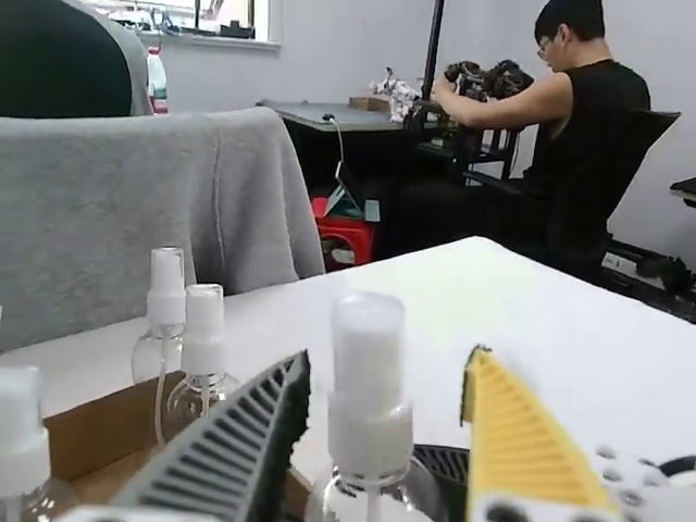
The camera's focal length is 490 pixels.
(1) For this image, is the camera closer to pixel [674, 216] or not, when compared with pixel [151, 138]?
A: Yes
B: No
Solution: B
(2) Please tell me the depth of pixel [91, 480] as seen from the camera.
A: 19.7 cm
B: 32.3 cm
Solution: B
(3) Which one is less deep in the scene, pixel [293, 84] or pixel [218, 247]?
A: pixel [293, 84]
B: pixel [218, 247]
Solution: B
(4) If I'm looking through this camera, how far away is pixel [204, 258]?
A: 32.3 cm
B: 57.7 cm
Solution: B
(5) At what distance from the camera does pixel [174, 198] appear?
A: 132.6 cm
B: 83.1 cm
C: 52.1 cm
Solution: C
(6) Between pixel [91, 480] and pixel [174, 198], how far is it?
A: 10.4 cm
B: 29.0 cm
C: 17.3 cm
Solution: B
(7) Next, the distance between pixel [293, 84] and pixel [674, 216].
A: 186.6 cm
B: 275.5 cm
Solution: A
